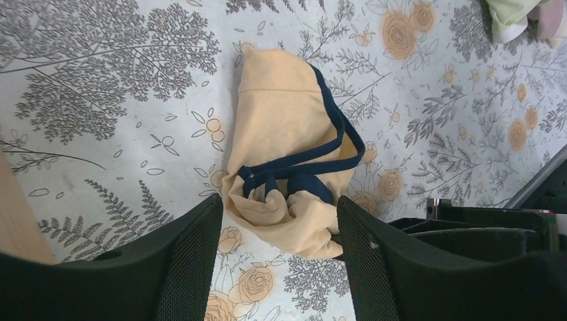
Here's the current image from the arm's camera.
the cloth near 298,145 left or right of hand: right
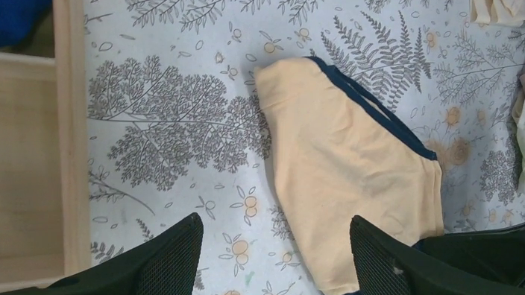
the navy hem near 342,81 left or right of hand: right
